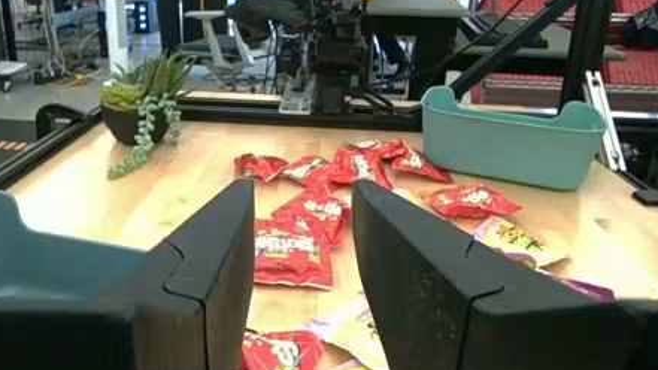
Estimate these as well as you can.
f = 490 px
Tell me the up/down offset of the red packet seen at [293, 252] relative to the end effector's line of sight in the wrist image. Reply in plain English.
Nudge it 7.4 inches down.
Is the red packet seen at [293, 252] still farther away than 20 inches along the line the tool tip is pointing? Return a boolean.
false
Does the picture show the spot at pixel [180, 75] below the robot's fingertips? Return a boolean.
False.
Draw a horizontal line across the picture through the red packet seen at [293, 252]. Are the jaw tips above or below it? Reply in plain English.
The jaw tips appear above the red packet seen at [293, 252] in the picture.
